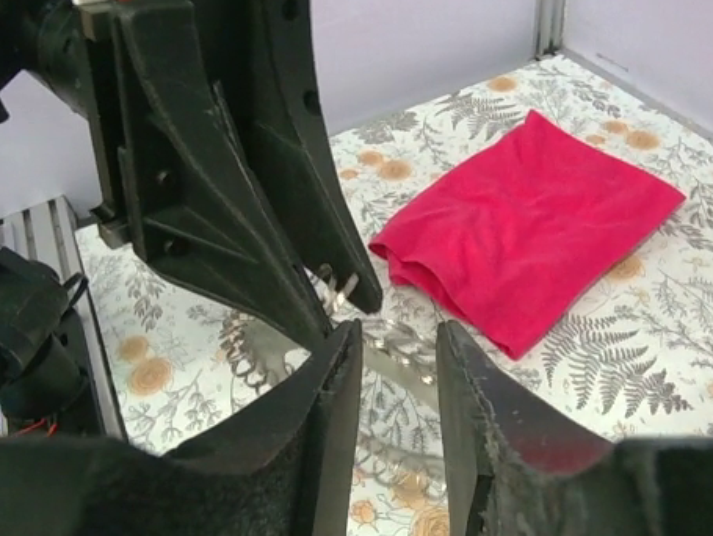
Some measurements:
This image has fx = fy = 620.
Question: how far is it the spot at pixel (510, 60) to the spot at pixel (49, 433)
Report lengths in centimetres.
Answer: 79.0

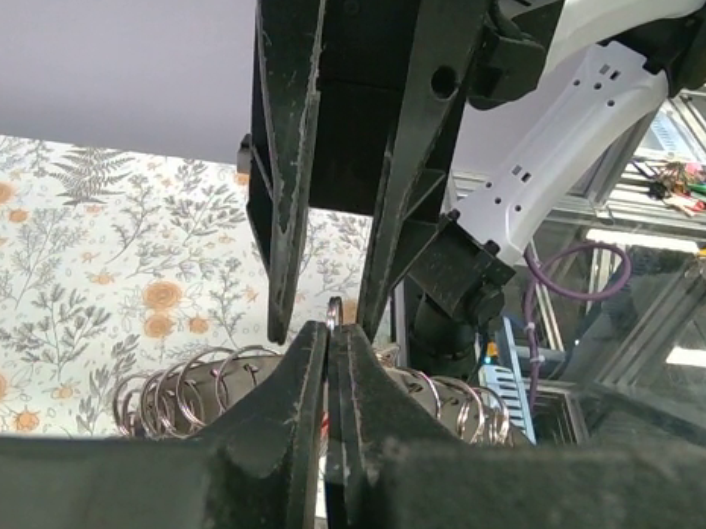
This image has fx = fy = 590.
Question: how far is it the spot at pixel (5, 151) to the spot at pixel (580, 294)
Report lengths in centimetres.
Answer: 72.9

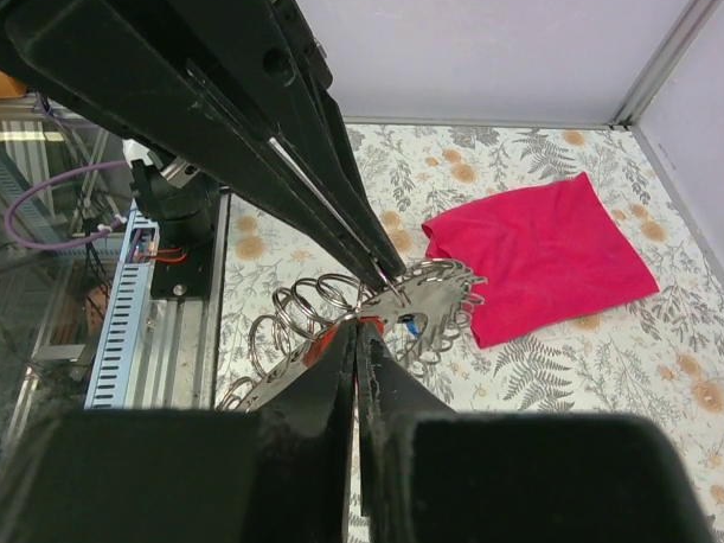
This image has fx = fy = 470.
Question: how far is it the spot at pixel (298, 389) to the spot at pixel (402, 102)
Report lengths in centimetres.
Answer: 82.0

